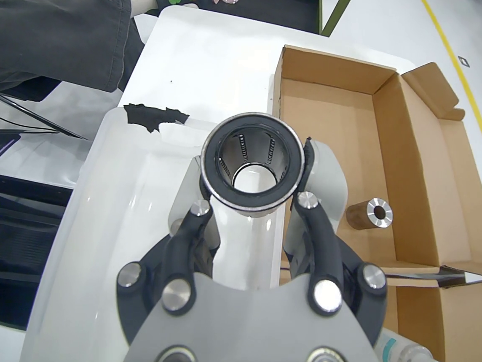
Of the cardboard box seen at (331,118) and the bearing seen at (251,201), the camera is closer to the bearing.
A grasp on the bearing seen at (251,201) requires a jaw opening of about 5.5 cm.
